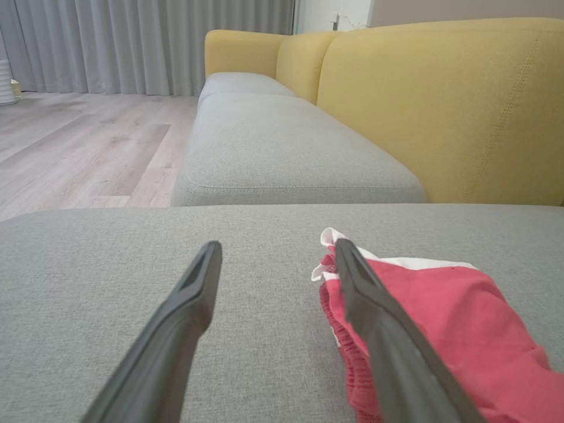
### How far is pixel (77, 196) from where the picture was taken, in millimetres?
I'd say 1135 mm.

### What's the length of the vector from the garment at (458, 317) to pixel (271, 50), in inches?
Best guess: 108.6 in.

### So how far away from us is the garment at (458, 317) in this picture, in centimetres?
Roughly 18.2 cm from the viewpoint.

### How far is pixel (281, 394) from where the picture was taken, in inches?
7.0 in from the camera.

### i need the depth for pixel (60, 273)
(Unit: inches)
Approximately 10.2 in.

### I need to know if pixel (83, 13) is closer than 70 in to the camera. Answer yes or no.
no

